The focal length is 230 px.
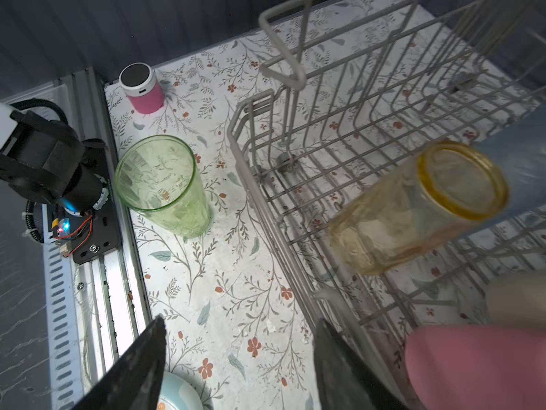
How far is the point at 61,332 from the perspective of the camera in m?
0.273

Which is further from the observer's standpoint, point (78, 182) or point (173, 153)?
point (78, 182)

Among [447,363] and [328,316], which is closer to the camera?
[447,363]

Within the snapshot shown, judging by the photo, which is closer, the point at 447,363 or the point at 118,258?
the point at 447,363

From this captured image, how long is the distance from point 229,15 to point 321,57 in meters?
0.245

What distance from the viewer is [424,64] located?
1.597ft

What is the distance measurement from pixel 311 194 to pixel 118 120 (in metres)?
0.382

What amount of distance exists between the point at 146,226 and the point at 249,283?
0.179m

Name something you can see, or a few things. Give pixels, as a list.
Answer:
- green cup (161, 185)

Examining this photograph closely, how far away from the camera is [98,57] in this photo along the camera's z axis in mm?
443

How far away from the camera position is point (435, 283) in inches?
13.06

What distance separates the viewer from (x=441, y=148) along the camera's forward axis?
0.644 ft

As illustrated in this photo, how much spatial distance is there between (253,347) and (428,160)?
0.263 m

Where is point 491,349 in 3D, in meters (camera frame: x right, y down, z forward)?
(0.160, 0.100, 0.200)

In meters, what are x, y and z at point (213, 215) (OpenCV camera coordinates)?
(-0.095, 0.014, 0.348)

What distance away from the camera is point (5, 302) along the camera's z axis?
277mm

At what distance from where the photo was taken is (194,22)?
0.492 metres

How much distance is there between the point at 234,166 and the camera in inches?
14.97
